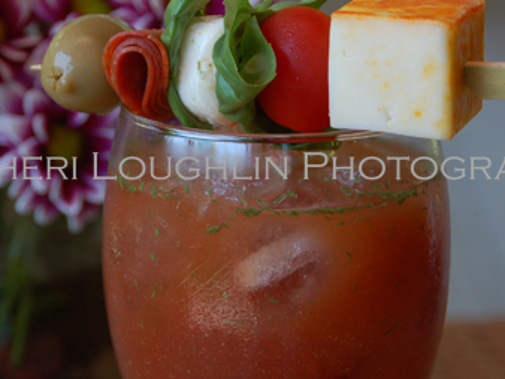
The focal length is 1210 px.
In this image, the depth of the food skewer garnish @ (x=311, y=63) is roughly 24.5 cm.
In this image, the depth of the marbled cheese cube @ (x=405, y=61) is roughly 23.3 cm.
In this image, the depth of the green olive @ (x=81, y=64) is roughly 25.7 cm.
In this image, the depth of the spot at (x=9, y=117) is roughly 26.8 cm.
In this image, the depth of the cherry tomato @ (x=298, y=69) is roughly 24.5 cm.
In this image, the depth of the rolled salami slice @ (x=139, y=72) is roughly 25.7 cm.
